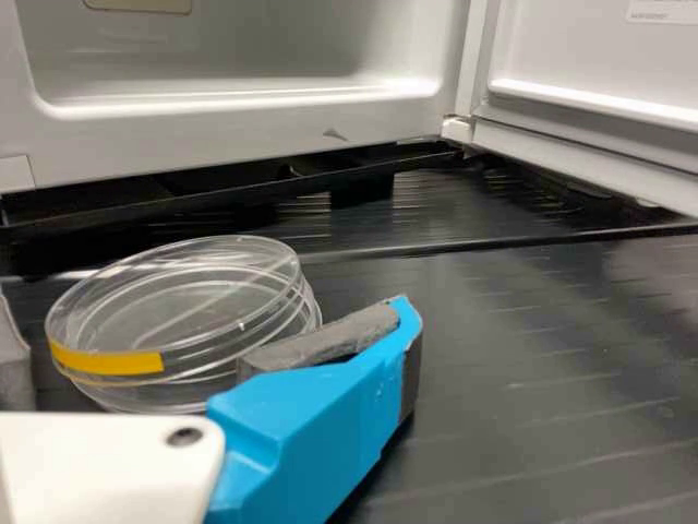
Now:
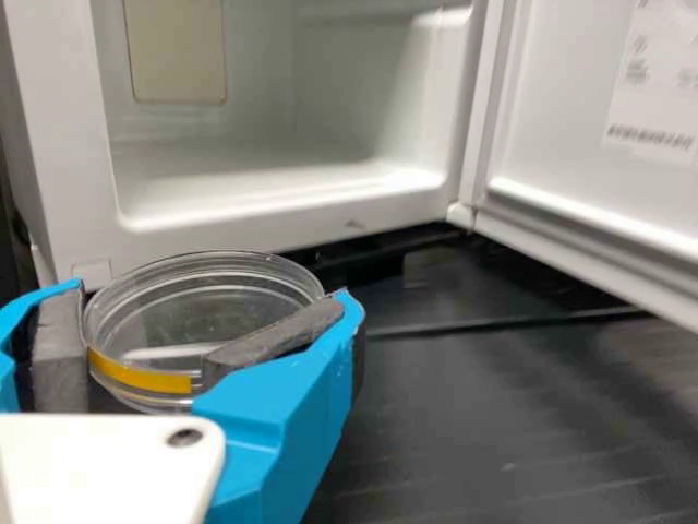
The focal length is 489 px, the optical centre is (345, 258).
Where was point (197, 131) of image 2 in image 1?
[160, 45]
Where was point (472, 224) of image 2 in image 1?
[470, 138]
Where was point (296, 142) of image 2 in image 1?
[272, 59]
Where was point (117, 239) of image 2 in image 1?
[36, 128]
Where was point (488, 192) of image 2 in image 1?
[489, 96]
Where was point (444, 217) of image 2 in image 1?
[438, 133]
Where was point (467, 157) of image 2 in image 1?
[464, 59]
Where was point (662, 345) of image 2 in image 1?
[684, 263]
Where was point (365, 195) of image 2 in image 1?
[347, 100]
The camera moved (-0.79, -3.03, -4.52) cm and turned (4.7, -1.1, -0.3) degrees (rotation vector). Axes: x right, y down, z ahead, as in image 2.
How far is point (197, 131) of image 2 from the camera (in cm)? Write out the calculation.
Match in image 1: (160, 45)
Lens distortion: small
With the camera's turn undone = (160, 45) rotated by (-4.7, 1.1, 0.3) degrees = (177, 92)
Disparity in y = 92 − 131 = -39 px
Pixels from centre = 92 − 258 = -166 px
Depth = (focal length × move down − pixels from centre × move ahead) ÷ disparity = (489 × (-3.03) − (-166) × (-4.52)) ÷ (-39) = (-1481.67 − 750.32) ÷ (-39) = -2231.99 ÷ (-39) = 57.2 cm
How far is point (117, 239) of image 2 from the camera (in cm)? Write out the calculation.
Match in image 1: (36, 128)
Lens distortion: small
With the camera's turn undone = (36, 128) rotated by (-4.7, 1.1, 0.3) degrees = (55, 170)
Disparity in y = 170 − 239 = -69 px
Pixels from centre = 170 − 258 = -88 px
Depth = (focal length × move down − pixels from centre × move ahead) ÷ disparity = (489 × (-3.03) − (-88) × (-4.52)) ÷ (-69) = (-1481.67 − 397.76) ÷ (-69) = -1879.43 ÷ (-69) = 27.2 cm
